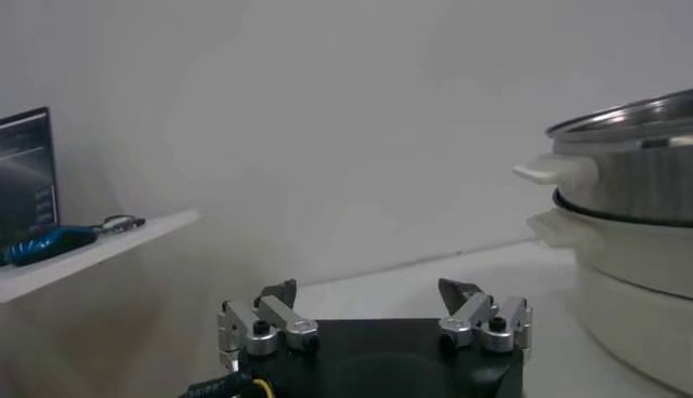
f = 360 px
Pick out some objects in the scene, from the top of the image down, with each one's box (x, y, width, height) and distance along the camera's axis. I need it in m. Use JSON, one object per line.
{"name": "white electric steamer pot", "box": [513, 90, 180, 304], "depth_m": 0.263}
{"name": "blue computer mouse", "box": [4, 226, 93, 40], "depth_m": 0.421}

